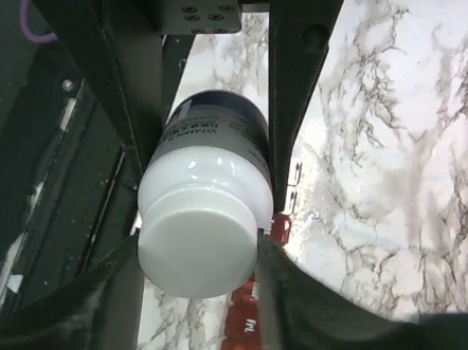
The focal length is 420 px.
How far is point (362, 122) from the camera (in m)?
0.425
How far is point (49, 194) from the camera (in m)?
0.406
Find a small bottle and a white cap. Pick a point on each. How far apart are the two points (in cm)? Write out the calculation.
Small bottle: pixel (205, 195), depth ≈ 12.8 cm
White cap: pixel (198, 229), depth ≈ 12.7 cm
Difference across the image ≈ 1.1 cm
Depth difference = 12.8 - 12.7 = 0.1 cm
Straight-line distance = √(difference across the image² + depth difference²) = √(1.1² + 0.1²) = 1.1 cm
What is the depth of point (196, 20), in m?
0.172
